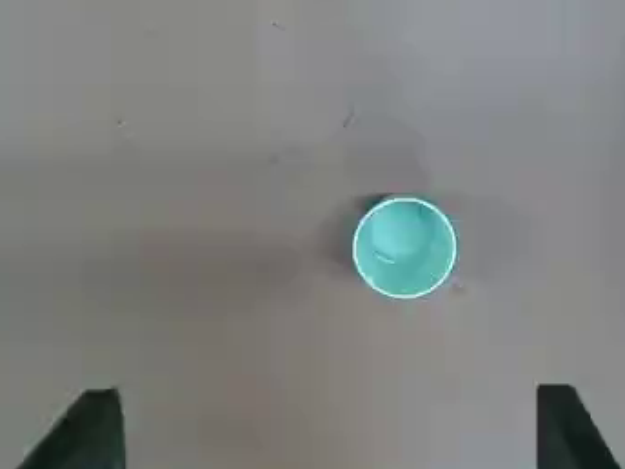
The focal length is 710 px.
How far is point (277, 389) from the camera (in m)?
0.623
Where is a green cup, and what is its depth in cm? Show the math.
Pixel: (402, 240)
Edges: (353, 247), (456, 247)
Apparent size = 456 - 353 = 103 px
Physical size: about 8.3 cm
Depth = focal length * physical size / apparent size = 710 * 8.3 / 103 = 57.2 cm
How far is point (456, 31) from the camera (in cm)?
59.7
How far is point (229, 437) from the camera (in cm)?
62.6
